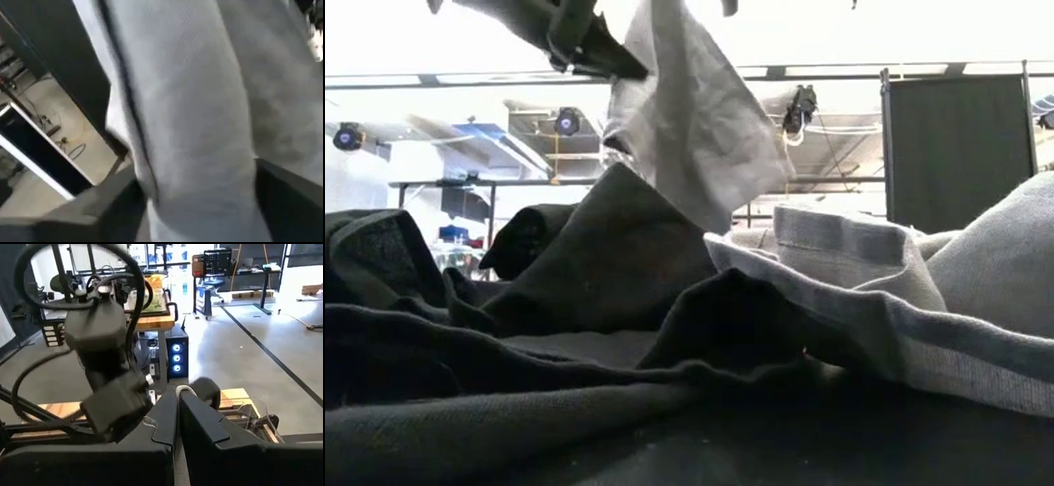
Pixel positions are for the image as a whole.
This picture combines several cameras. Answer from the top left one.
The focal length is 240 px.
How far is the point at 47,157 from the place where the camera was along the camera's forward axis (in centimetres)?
123.9

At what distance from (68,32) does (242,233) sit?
5.344 ft

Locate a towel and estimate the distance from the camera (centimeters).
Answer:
(221, 102), 7.7 centimeters

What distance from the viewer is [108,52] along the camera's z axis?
8.2 centimetres

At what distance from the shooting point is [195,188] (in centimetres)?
8.6

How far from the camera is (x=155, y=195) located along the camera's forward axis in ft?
0.304

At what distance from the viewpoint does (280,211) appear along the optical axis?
79mm

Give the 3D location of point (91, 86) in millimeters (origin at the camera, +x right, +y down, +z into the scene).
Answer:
(-466, -235, 1651)

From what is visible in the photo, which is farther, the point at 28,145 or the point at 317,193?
the point at 28,145

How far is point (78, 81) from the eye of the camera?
5.201 feet

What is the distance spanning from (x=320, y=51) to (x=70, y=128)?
2714 mm

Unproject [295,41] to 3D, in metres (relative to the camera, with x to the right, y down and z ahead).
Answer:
(0.071, -0.042, 0.121)

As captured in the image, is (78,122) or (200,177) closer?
(200,177)

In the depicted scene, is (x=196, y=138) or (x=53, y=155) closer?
(x=196, y=138)

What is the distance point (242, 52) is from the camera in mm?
112

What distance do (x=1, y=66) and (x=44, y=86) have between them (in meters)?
1.088

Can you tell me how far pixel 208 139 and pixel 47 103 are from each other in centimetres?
410.0

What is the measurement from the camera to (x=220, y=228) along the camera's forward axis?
9.2 cm
